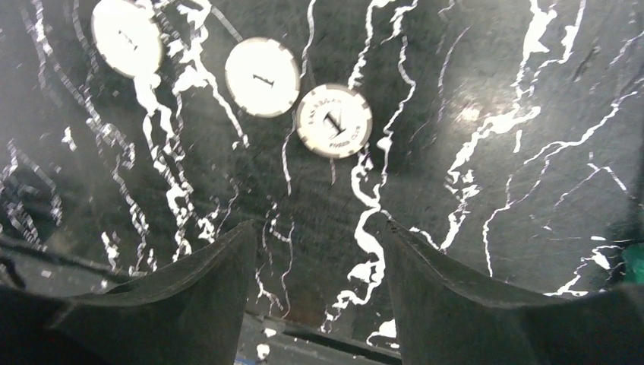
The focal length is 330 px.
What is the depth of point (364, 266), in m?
0.224
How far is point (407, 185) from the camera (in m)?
0.184
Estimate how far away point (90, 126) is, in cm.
21.5
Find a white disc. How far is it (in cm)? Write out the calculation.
Location: (262, 70)
Edges: (262, 38), (262, 116)
Apparent size = 116 - 38 = 78 px
Physical size ≈ 3.9 cm
Distance from the camera = focal length · physical size / apparent size = 330 · 3.9 / 78 = 16.5 cm
